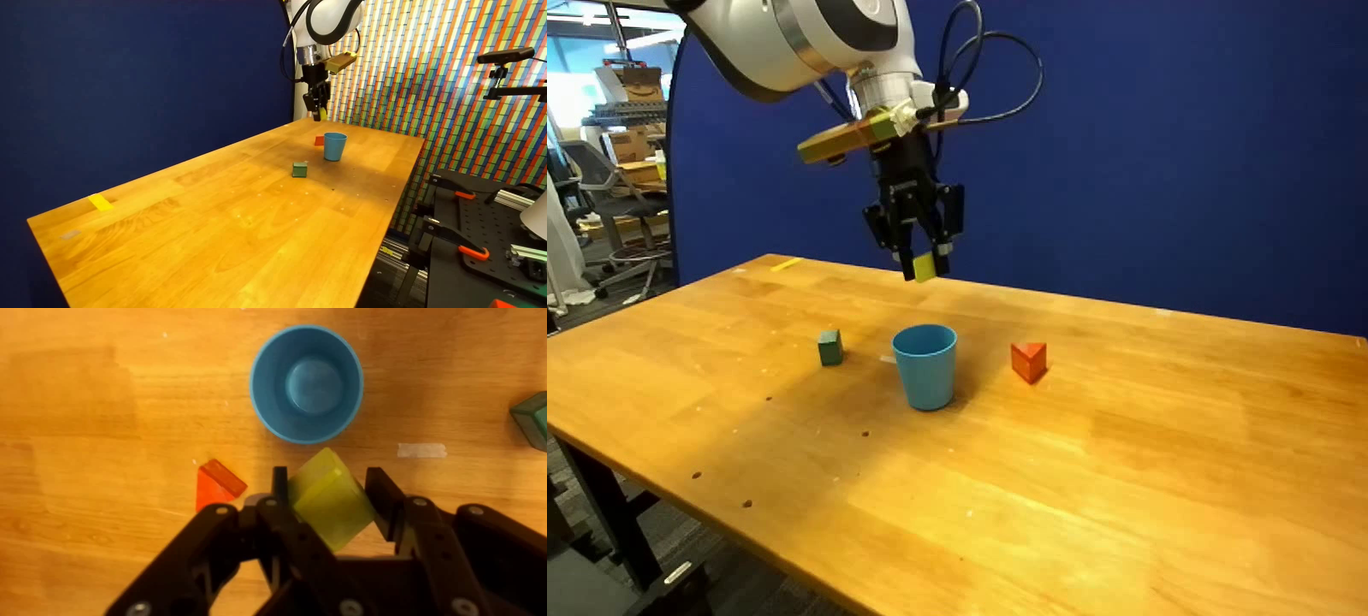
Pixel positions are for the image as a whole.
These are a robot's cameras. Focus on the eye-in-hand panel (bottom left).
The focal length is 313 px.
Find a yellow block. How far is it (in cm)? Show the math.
Pixel: (333, 506)
Opposite edges: (301, 466), (357, 534)
Size in pixels = √((357 − 301)² + (534 − 466)²) = 88 px
Physical size ≈ 4.3 cm
Depth = focal length × physical size / size in pixels = 313 × 4.3 / 88 = 15.3 cm
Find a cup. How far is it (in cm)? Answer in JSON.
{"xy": [269, 400], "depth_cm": 27.1}
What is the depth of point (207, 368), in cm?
32.6
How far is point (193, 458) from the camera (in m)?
0.354
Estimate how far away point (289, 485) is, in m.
0.160
